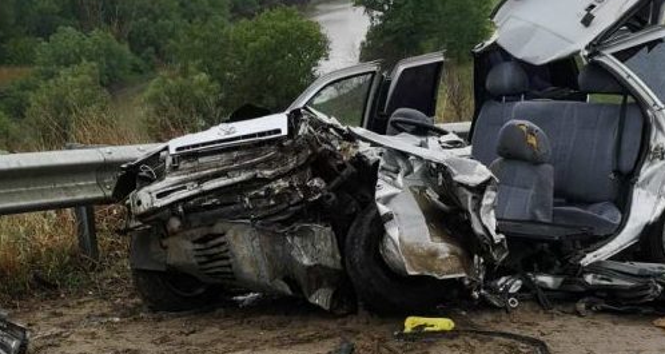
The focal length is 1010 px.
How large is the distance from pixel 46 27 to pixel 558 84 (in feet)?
227

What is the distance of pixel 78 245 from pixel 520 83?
3.32 metres

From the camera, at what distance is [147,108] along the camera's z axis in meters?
10.7

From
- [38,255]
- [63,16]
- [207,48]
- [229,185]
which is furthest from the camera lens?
[63,16]

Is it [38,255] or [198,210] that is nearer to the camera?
[198,210]

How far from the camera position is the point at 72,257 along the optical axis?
653cm

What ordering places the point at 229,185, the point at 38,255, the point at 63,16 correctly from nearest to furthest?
the point at 229,185, the point at 38,255, the point at 63,16

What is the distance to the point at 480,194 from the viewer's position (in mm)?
5236

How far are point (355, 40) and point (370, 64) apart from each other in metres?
32.0

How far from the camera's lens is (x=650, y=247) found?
250 inches

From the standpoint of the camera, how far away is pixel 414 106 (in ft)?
23.0

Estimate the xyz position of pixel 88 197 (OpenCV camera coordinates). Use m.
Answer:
(-1.50, 0.12, 6.18)

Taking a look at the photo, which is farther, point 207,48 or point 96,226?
point 207,48

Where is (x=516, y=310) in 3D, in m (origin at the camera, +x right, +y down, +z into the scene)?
(0.99, 0.72, 5.57)

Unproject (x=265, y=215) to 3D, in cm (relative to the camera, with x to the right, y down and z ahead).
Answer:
(-35, 20, 520)

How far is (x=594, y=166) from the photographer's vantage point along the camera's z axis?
6756 millimetres

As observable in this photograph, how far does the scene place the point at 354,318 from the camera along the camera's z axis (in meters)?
5.33

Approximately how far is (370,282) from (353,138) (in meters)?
0.77

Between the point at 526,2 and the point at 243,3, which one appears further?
the point at 243,3

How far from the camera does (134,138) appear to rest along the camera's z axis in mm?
8000

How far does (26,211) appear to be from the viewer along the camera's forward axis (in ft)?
19.3

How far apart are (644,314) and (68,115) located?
541 cm

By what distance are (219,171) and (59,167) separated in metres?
1.29
